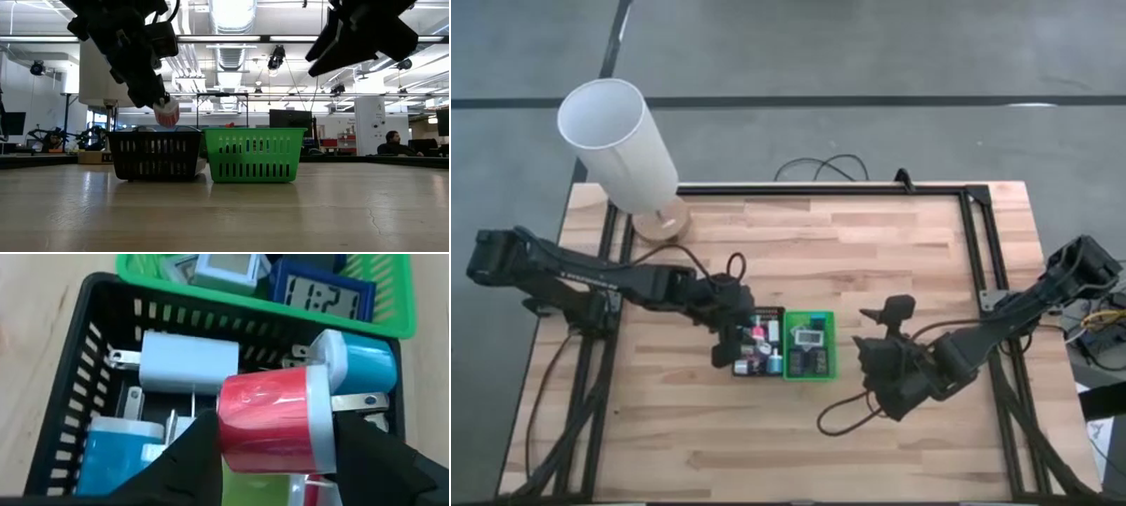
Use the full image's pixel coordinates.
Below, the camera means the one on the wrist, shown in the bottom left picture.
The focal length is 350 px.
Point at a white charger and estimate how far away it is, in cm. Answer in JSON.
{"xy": [189, 363], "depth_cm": 16.3}
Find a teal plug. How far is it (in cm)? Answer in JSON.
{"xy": [365, 364], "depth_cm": 16.2}
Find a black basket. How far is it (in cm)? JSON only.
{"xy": [91, 349], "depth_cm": 15.4}
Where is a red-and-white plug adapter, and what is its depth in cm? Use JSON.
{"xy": [273, 421], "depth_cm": 9.8}
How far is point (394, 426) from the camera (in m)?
0.169
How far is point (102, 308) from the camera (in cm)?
15.7
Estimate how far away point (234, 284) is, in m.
0.192
